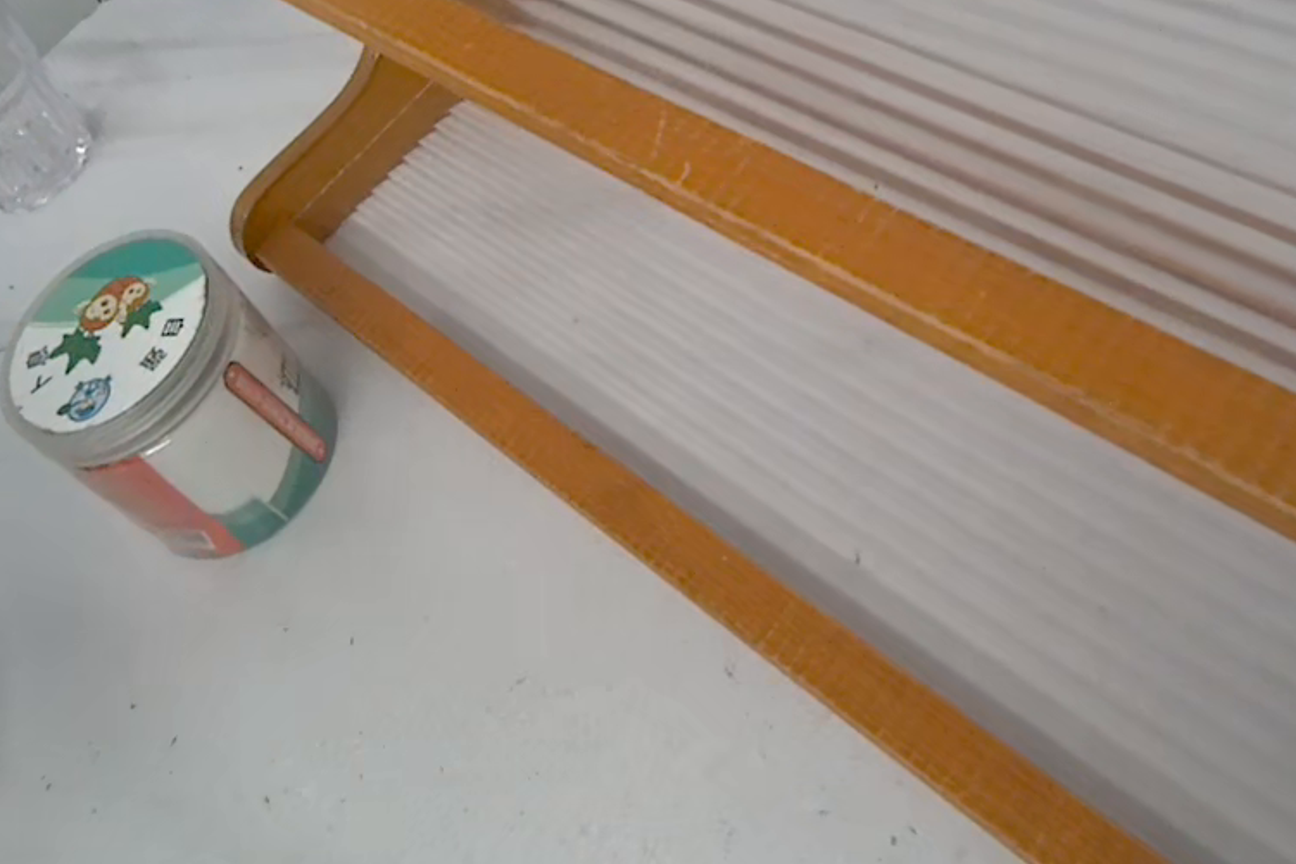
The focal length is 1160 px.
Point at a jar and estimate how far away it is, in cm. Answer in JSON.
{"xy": [157, 394], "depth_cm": 38.0}
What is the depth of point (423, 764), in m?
0.375
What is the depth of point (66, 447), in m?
0.384
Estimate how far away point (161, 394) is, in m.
0.381
